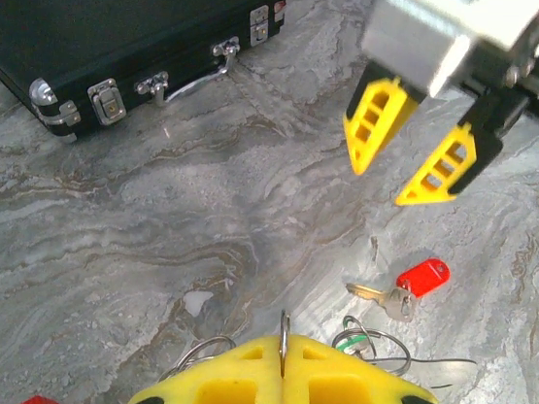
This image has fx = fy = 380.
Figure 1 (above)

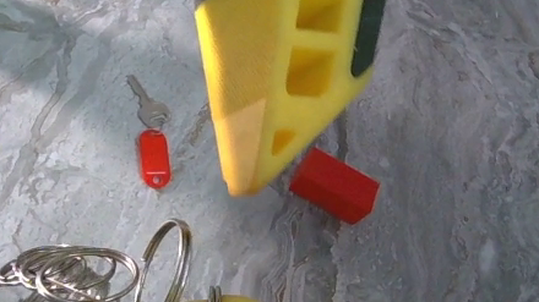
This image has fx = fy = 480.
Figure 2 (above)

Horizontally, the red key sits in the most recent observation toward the left.
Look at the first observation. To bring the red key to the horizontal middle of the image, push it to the left.
